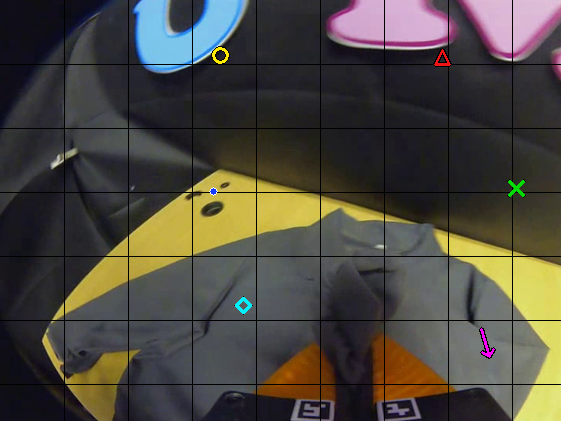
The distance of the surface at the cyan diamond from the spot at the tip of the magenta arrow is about 13 inches.
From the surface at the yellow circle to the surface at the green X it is 17 inches.
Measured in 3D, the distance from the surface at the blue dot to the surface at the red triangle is 21 inches.
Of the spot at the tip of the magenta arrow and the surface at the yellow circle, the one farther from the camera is the surface at the yellow circle.
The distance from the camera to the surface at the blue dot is 23 inches.
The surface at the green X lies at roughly 8 inches from the camera.
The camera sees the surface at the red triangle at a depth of 6 inches.
